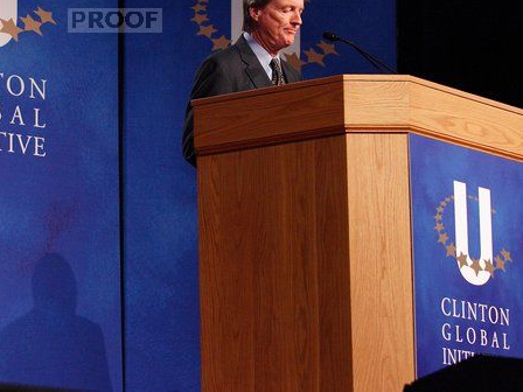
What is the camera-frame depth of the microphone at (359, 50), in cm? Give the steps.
Opposite edges: (323, 32), (395, 73)
Real size across the line of sight ≈ 22.4 cm
Apparent size = √((395 − 323)² + (73 − 32)²) = 83 px
Focal length ≈ 2380 px
Distance = focal length × real size / apparent size = 2380 × 22.4 / 83 = 642.3 cm
